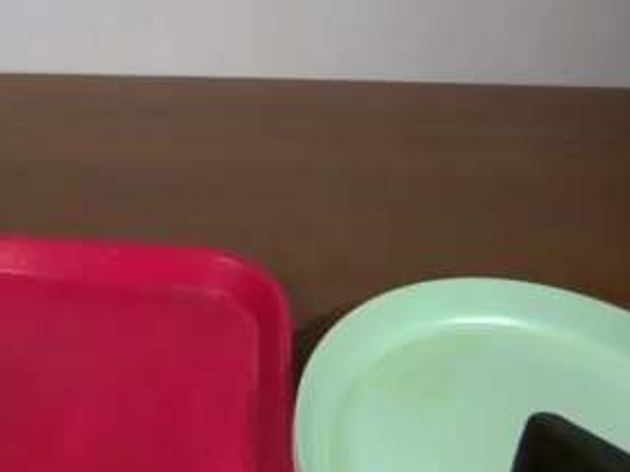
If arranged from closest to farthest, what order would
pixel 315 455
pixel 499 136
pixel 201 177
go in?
pixel 315 455 → pixel 201 177 → pixel 499 136

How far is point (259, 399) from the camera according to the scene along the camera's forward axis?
1.059ft

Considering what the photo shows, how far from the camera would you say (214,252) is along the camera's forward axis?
37.8 centimetres

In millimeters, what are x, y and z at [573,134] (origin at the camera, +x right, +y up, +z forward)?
(187, 77, 581)

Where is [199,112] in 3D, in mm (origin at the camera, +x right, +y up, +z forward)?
(-91, 97, 558)

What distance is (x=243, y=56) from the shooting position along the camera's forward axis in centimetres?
61.4

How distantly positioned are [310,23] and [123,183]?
0.768 feet

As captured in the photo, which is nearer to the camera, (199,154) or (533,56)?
(199,154)

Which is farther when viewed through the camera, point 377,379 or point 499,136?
point 499,136

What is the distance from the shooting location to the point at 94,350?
33.3cm

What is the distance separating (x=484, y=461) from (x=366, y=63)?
0.404 m

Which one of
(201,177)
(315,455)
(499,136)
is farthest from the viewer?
(499,136)

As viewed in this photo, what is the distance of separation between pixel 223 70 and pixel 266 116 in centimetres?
8.5

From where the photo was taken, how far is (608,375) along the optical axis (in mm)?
350

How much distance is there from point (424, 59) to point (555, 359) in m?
0.348

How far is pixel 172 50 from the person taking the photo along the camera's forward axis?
0.603 meters

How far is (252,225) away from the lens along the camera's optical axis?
0.440 m

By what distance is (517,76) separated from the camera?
2.148ft

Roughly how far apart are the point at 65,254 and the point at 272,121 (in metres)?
0.233

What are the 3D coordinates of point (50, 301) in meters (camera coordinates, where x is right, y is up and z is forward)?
(-0.135, -0.034, 0.356)

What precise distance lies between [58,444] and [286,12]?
16.46 inches

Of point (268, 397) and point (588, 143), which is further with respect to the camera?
point (588, 143)

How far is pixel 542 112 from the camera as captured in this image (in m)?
0.611
